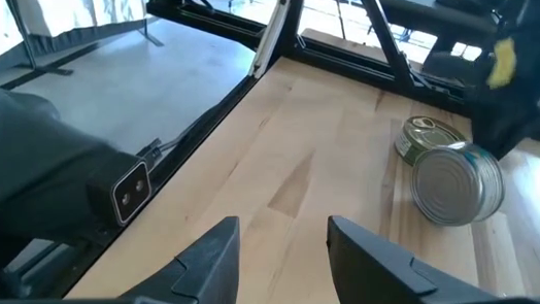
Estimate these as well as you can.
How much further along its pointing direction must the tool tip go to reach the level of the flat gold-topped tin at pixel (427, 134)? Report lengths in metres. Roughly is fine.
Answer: 0.33 m
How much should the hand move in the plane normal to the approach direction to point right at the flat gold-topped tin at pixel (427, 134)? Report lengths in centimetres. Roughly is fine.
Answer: right: 21 cm; down: 5 cm
